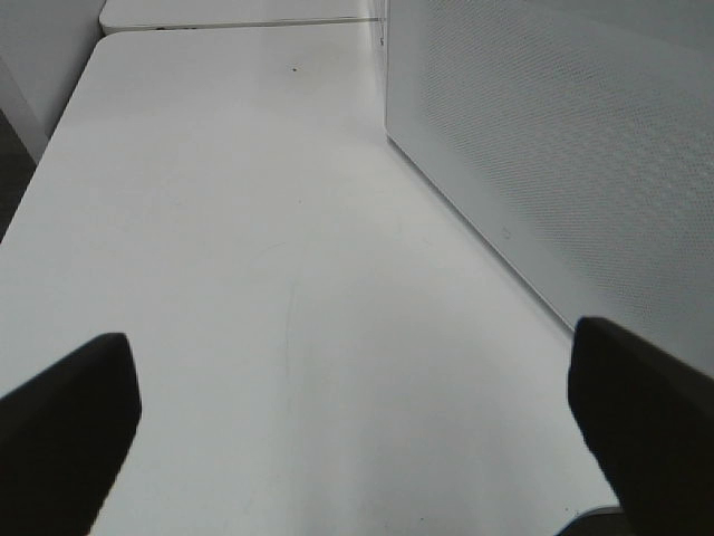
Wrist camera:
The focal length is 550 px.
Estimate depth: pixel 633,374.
About 9.8 cm.
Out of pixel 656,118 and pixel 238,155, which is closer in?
Pixel 656,118 is nearer.
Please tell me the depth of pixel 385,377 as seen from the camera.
Depth: 39.4 cm.
